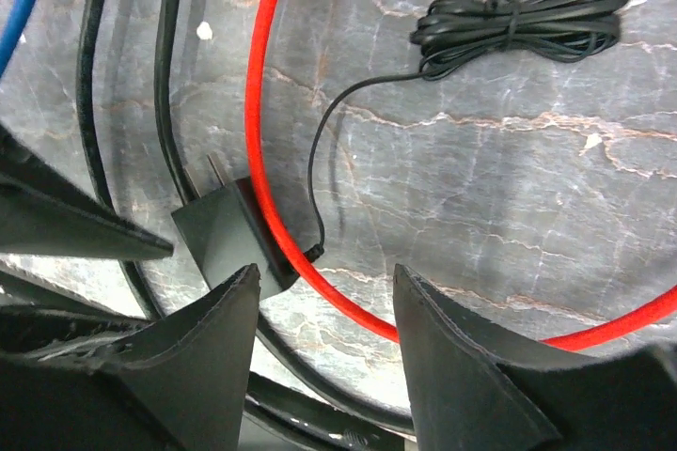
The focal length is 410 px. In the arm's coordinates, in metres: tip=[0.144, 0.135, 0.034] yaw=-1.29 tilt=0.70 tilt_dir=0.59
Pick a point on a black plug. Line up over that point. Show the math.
Black plug: at (221, 223)
Going straight down, the gripper lands at: (344, 251)
Offset right in the image ~ -0.044 m
Offset up in the image ~ 0.016 m
Image right, in the arm's axes = (cos(yaw), sin(yaw)) = (cos(-1.29), sin(-1.29)) = (0.277, -0.961)
Image up, in the arm's axes = (-sin(yaw), cos(yaw)) = (0.961, 0.277)
Move = offset right * image right + offset up * image up = -0.044 * (0.277, -0.961) + 0.016 * (0.961, 0.277) = (0.003, 0.047) m
New position = tip + move = (0.144, 0.135) + (0.003, 0.047) = (0.147, 0.182) m
Distance to move = sqrt(0.003**2 + 0.047**2) = 0.047 m
Lined up already (within 0.02 m)? 0.047 >= 0.02, so no
